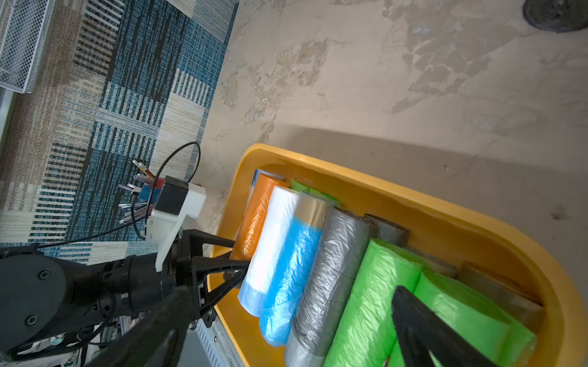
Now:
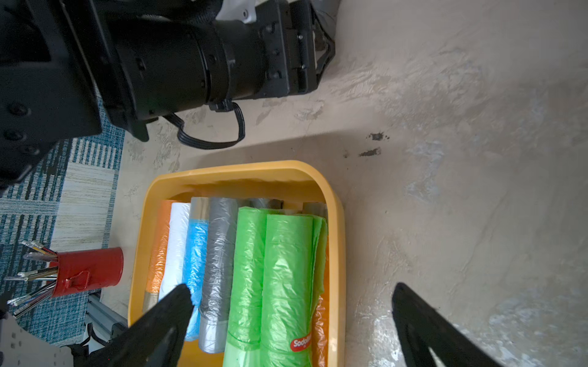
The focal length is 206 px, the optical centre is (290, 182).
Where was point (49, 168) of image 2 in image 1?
[155, 95]
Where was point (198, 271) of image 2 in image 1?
[297, 281]
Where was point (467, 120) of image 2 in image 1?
out of view
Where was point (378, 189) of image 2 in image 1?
out of view
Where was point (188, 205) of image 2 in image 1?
[295, 199]
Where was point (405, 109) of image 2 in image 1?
out of view
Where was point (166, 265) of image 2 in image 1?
[257, 249]
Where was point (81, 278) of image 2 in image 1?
hidden
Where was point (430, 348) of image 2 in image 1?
on the gripper
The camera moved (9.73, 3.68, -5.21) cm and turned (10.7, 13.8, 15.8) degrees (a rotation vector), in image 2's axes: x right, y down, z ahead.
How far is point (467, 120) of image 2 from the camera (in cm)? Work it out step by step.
In image 1: out of view, so can't triangulate
Depth by eye: about 19.2 cm
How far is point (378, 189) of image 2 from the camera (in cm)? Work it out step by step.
In image 1: out of view, so can't triangulate
Depth by eye: about 22.4 cm
